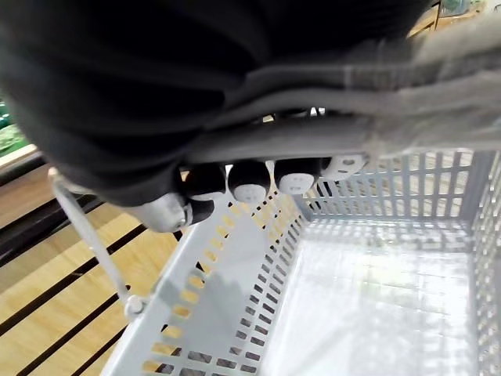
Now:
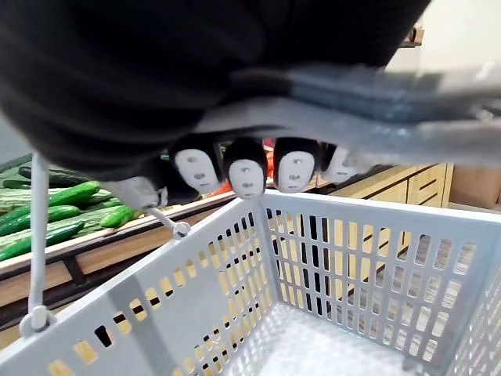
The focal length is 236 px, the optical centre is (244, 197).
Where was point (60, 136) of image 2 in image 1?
on the gripper
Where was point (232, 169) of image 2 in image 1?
moved
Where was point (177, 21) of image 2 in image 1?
on the gripper
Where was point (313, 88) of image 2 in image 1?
moved
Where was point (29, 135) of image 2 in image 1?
on the gripper
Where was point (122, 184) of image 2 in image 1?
on the gripper
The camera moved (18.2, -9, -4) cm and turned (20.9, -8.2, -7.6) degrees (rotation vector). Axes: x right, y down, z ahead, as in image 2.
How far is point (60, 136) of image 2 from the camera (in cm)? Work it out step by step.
Same point in image 1: it moves with the camera, so can't triangulate
Depth by eye ≈ 6.0 cm
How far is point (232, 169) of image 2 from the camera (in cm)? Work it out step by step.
Same point in image 1: it moved, so can't triangulate
Depth by eye ≈ 8.6 cm
